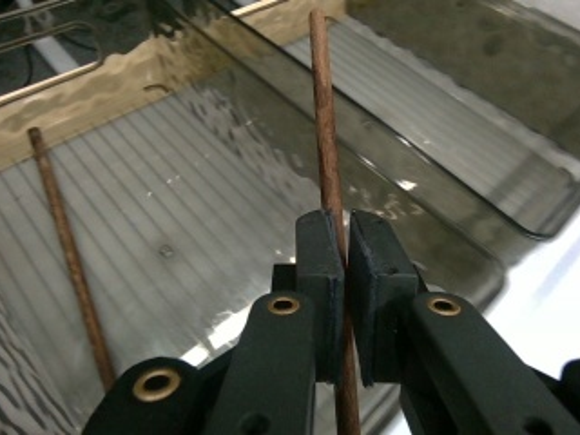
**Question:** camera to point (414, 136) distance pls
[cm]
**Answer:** Depth: 28.1 cm.

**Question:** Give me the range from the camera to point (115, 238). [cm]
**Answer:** It's roughly 22.0 cm from the lens.

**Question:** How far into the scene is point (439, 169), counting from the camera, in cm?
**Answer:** 16.4 cm, roughly.

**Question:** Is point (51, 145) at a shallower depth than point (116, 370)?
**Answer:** no

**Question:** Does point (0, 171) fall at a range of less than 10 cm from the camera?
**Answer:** no

